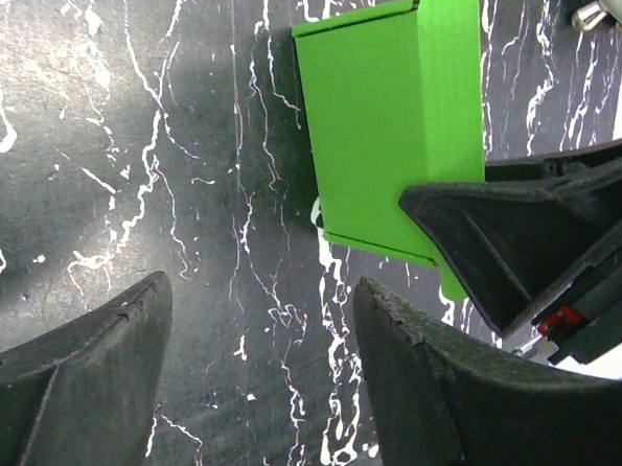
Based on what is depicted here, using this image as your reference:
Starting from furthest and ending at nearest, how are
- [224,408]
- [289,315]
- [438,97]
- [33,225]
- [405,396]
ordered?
[289,315] → [224,408] → [438,97] → [33,225] → [405,396]

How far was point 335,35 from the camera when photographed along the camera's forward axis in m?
0.226

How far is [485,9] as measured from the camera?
37.3 centimetres

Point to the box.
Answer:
[383, 132]

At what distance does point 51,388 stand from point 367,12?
0.661 ft

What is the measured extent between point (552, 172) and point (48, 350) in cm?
19.8

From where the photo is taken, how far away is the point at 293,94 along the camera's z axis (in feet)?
0.840

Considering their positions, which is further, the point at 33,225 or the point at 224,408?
the point at 224,408

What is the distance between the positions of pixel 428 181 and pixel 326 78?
77 mm

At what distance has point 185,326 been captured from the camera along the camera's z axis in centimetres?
23.4

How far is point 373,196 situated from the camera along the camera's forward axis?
9.68 inches

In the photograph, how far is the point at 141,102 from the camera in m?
0.198

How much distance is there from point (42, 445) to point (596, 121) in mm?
665

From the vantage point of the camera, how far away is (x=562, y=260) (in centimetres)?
17.7

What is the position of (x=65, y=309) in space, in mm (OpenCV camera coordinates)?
(-109, 34, 190)

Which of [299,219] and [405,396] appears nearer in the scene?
[405,396]

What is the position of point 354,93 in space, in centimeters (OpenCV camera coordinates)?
(2.2, -7.0, 23.0)

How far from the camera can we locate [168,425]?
9.37 inches
